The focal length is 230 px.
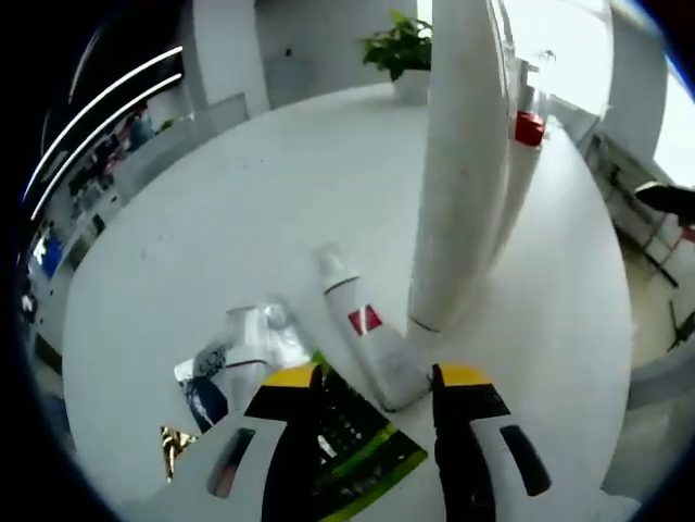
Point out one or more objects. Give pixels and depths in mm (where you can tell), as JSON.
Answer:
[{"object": "crumpled clear sachet", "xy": [244, 348]}, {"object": "dark packet", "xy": [353, 440], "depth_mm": 103}]

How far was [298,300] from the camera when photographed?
0.169 metres

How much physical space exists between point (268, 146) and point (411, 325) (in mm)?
465

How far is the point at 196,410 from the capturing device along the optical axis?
0.107 meters

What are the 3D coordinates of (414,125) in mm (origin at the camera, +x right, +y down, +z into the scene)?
(96, -307, 425)

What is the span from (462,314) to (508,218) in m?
0.078

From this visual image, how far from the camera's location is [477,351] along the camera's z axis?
0.444 ft

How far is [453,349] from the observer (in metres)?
0.138

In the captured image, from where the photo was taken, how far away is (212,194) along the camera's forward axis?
30.3 centimetres

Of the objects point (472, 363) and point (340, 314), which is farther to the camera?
point (340, 314)

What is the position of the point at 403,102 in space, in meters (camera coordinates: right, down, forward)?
(0.112, -0.546, 0.618)

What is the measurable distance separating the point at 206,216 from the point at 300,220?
0.161 meters

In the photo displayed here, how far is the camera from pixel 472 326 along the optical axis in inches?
5.78

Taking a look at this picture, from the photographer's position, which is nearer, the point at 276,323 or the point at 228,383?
the point at 228,383

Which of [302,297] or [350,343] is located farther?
[302,297]

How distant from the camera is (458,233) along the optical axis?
0.062 m

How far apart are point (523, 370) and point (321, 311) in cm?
15.1

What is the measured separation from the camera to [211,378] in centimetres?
12.4
